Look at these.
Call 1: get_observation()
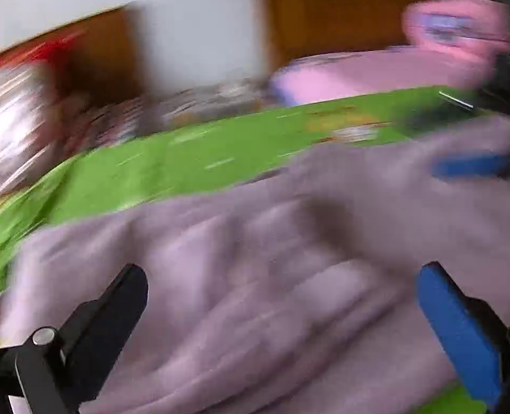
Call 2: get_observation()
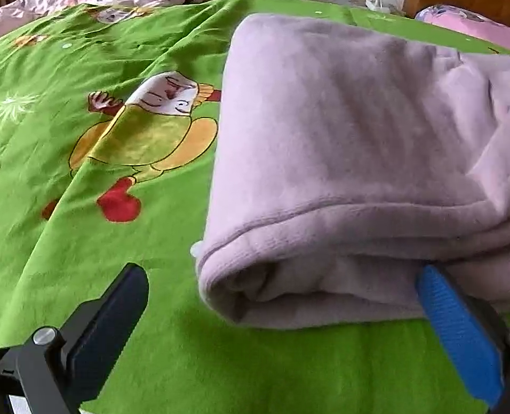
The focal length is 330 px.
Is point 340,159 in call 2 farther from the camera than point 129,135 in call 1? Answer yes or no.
no
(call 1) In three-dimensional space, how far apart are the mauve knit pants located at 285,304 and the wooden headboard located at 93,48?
61.8 inches
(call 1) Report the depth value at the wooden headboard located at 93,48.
50.7 inches
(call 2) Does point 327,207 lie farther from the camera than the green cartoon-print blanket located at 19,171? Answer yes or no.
no
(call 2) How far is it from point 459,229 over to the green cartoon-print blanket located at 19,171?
9.3 inches
